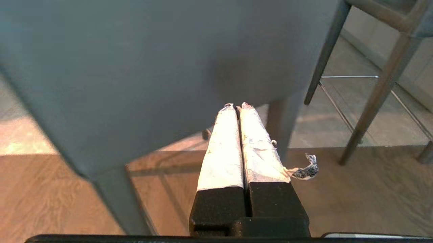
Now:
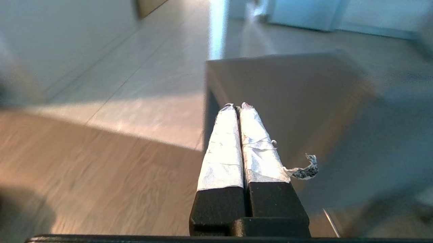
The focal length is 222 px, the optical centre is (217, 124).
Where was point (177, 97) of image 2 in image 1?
hidden
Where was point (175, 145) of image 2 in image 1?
hidden
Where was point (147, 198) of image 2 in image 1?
[45, 220]
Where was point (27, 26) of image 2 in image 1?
out of view
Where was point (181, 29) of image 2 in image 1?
hidden
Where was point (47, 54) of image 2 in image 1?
out of view
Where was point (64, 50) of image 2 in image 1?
out of view
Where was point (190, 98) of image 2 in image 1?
hidden
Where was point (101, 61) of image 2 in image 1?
out of view
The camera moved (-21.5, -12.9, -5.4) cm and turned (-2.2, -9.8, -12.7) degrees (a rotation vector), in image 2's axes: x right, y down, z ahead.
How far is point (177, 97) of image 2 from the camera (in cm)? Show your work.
Same point in image 1: hidden, so can't triangulate
Depth: about 133.3 cm
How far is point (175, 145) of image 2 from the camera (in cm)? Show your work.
Same point in image 1: hidden, so can't triangulate
Depth: about 107.8 cm
